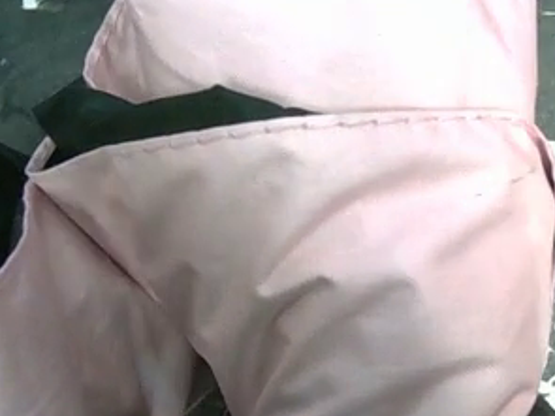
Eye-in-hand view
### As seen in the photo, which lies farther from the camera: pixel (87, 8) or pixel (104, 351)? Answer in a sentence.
From the camera's viewpoint, the farther of pixel (87, 8) and pixel (104, 351) is pixel (87, 8).

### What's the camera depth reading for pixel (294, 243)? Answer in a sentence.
Pixel (294, 243) sits 9.4 cm from the camera.

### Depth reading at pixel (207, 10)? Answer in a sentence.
The picture puts pixel (207, 10) at a depth of 10.2 cm.

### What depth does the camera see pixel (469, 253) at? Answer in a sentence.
The distance between the camera and pixel (469, 253) comes out to 9.6 cm.

